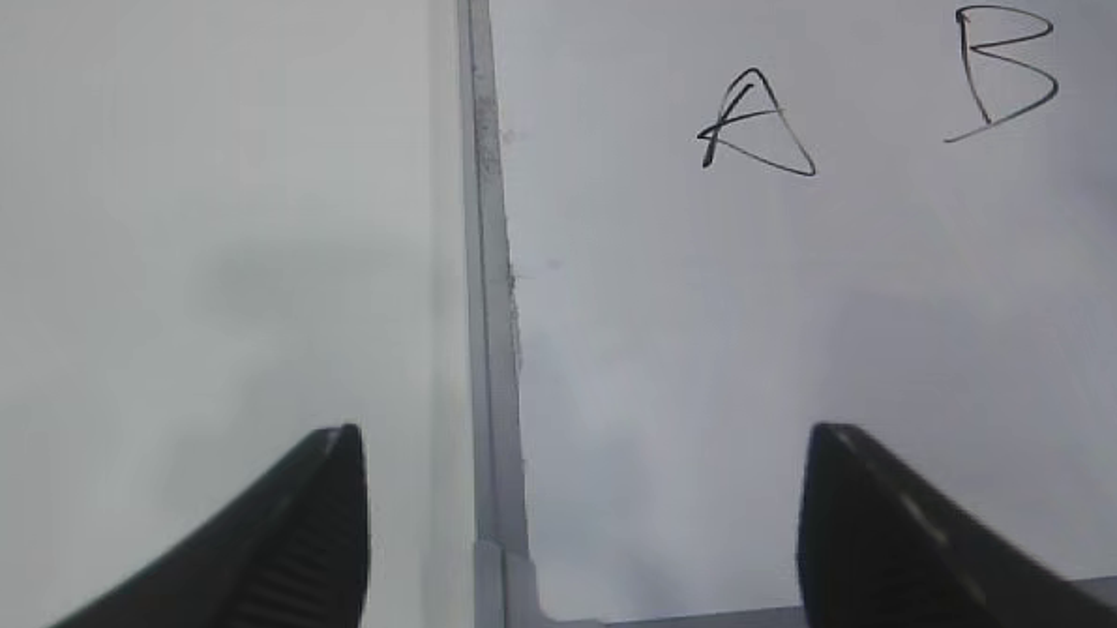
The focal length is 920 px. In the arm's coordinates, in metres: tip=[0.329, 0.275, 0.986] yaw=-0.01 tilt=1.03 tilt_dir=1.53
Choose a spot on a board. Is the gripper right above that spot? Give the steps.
Board: at (531, 617)
Going straight down, the gripper lands: below the picture
Offset right in the picture ≈ -0.002 m
Offset up in the picture ≈ 0.029 m
Picture right, in the arm's axes = (cos(yaw), sin(yaw)) = (cos(-0.01), sin(-0.01)) = (1.000, -0.010)
Picture up, in the arm's axes = (-sin(yaw), cos(yaw)) = (0.010, 1.000)
Move = offset right × picture right + offset up × picture up = -0.002 × (1.000, -0.010) + 0.029 × (0.010, 1.000) = (-0.002, 0.029) m
Target = tip + move = (0.329, 0.275) + (-0.002, 0.029) = (0.327, 0.304) m
Length of the move = √((-0.002)² + 0.029²) = 0.029 m
Lined up (within 0.02 m)? 0.029 ≥ 0.02, so no
